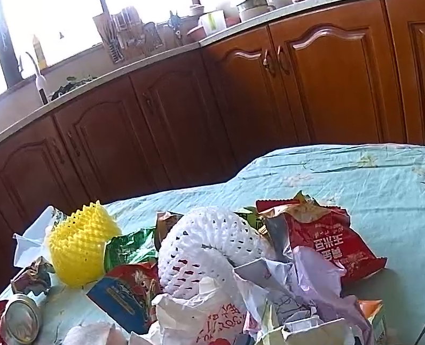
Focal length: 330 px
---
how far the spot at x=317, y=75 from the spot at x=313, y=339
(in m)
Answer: 1.05 meters
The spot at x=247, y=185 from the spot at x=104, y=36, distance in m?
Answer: 1.54 meters
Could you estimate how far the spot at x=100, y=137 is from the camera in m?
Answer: 1.30 meters
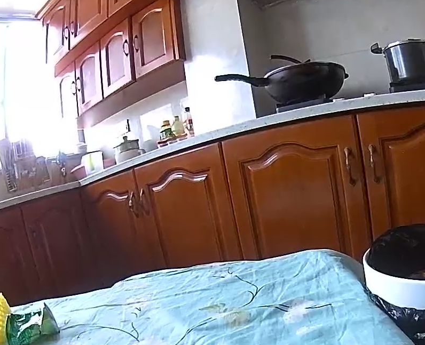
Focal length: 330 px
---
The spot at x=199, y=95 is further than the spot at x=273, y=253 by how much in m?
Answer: 0.48 meters
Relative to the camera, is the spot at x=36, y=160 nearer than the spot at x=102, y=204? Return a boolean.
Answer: false
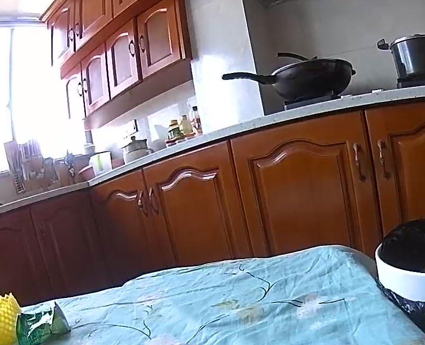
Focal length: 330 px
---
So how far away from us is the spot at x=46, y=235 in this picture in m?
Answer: 1.43 meters
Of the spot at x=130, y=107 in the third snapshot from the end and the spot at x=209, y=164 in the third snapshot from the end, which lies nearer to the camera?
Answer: the spot at x=130, y=107 in the third snapshot from the end
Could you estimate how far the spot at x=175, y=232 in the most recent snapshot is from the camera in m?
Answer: 1.33 meters
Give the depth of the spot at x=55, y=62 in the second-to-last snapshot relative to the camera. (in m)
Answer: 2.04 meters
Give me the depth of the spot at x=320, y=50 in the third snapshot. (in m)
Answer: 1.46 meters
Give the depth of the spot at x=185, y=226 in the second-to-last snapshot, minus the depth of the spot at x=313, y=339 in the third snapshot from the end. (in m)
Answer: 1.17 meters
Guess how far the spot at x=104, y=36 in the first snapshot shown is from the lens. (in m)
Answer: 1.61 meters
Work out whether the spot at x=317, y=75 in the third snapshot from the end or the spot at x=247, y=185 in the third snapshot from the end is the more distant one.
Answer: the spot at x=317, y=75 in the third snapshot from the end
